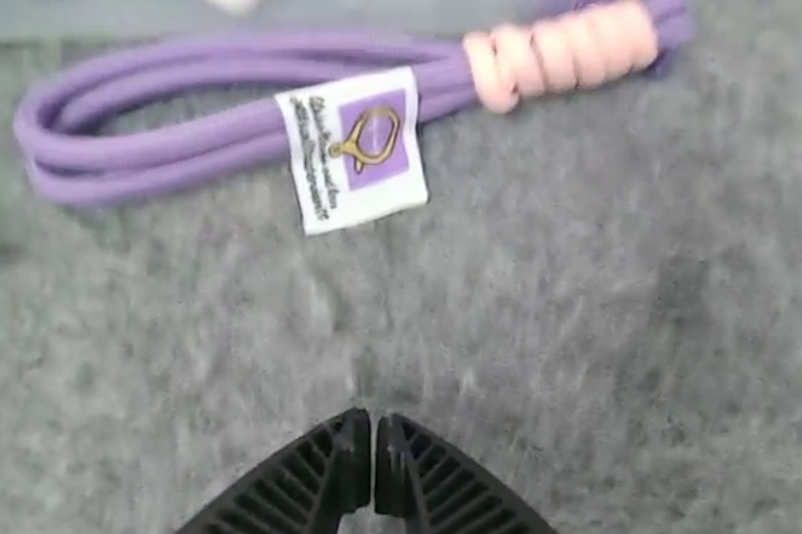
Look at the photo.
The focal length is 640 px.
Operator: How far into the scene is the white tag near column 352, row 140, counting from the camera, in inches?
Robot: 5.5
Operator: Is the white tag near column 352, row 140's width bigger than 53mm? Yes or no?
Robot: No
